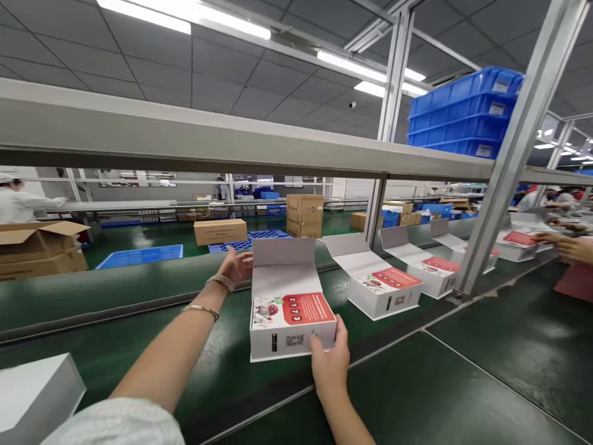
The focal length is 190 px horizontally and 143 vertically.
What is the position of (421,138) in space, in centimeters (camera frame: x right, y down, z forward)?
(34.4, -30.5, 52.0)

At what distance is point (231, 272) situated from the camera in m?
0.424

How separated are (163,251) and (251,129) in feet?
5.192

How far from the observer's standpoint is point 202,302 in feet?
1.103

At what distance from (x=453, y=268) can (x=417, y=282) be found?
0.196 meters

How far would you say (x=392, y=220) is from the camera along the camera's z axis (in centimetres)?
377.2

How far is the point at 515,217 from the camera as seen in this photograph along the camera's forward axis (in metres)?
3.302

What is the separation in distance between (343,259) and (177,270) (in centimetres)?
64.1

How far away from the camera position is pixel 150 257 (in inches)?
53.58

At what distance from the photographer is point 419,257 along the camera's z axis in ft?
2.217

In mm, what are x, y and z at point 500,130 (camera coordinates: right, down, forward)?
(464, -278, 428)

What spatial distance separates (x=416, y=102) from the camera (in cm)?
52.3

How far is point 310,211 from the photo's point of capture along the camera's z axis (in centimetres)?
277.9

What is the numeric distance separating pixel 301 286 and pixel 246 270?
0.480ft

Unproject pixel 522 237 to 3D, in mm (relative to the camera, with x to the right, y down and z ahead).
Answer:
(1088, 94, 918)

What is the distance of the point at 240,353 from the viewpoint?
41.2cm
